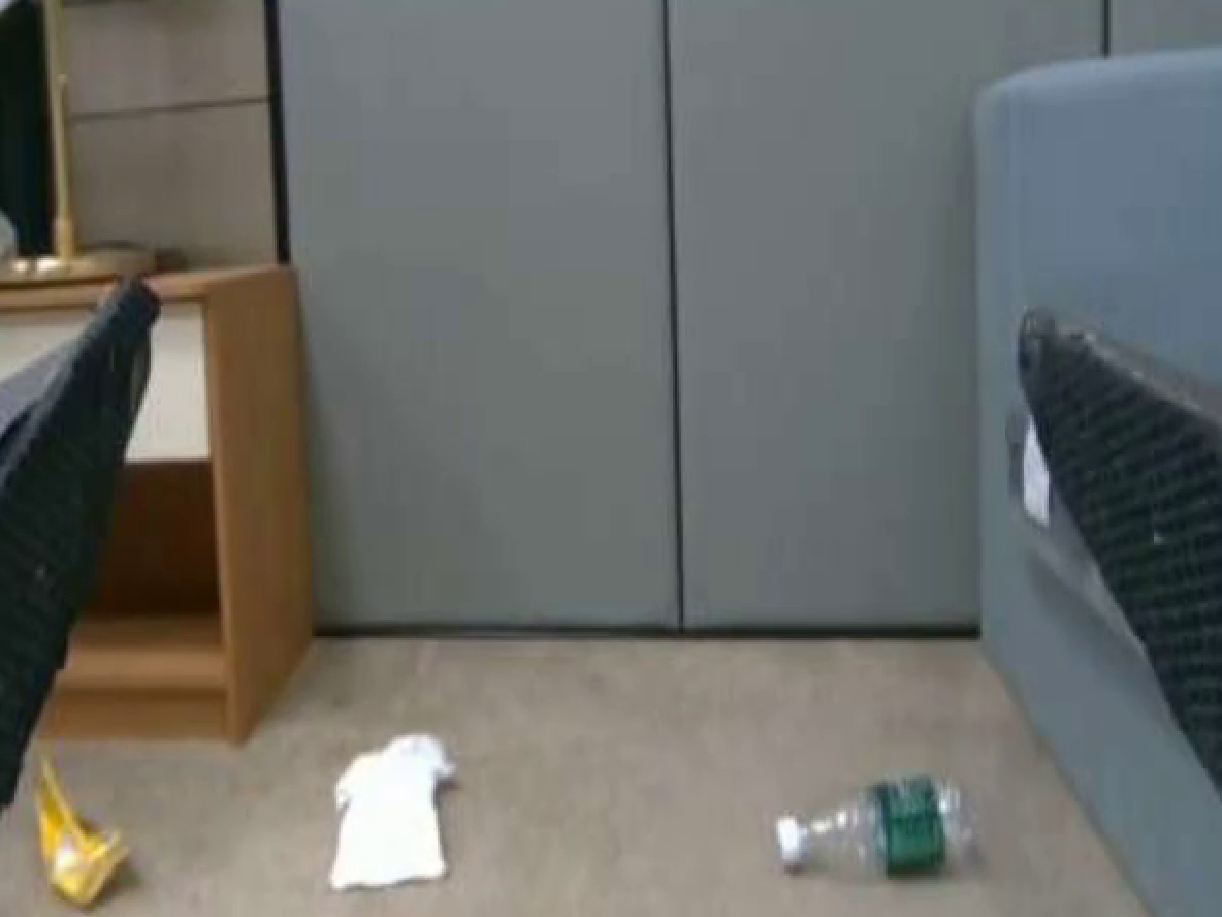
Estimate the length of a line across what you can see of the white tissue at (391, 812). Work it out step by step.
Actual size: about 9.9 cm
Endpoints: (340, 810), (435, 815)
Apparent size = sqrt((435 - 340)^2 + (815 - 810)^2) = 95 px
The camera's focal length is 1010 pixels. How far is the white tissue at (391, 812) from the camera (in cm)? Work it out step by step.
Distance from the camera = focal length * actual size / apparent size = 1010 * 9.9 / 95 = 105.3 cm
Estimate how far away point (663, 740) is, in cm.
118.9
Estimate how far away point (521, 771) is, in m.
1.146
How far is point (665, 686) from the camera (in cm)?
132.7
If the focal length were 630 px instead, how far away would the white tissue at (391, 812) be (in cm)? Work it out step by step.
Distance from the camera = focal length * actual size / apparent size = 630 * 9.9 / 95 = 65.7 cm
